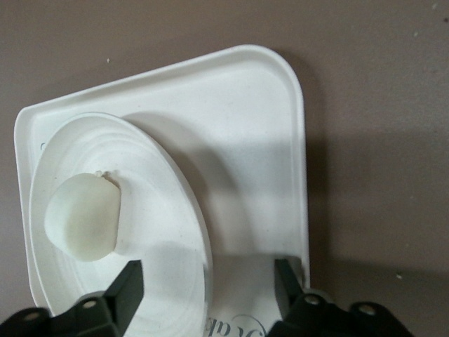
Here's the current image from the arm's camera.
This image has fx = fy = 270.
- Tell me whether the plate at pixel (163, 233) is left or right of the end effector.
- Hmm, left.
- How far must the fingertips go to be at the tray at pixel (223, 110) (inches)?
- The gap is 3.7 in.
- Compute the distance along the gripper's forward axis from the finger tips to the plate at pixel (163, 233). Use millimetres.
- Roughly 31 mm.
